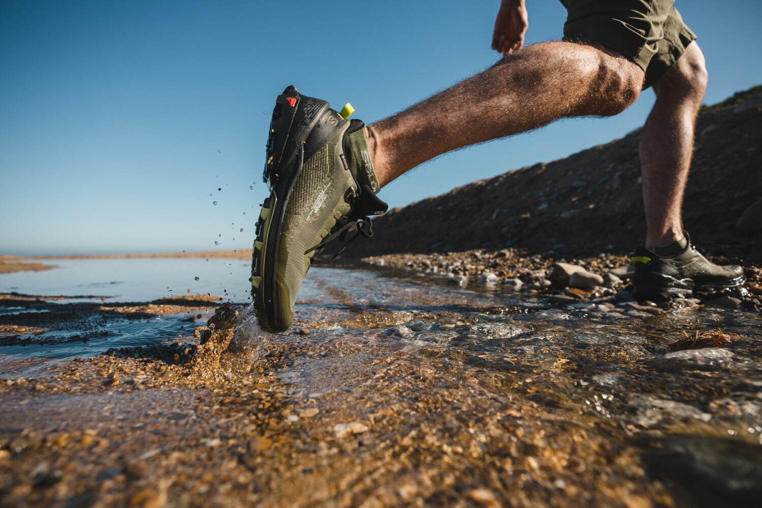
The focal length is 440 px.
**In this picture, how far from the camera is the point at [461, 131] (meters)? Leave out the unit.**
0.590

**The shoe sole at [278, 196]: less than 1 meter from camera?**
yes

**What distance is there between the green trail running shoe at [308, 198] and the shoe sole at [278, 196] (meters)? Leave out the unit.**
0.038

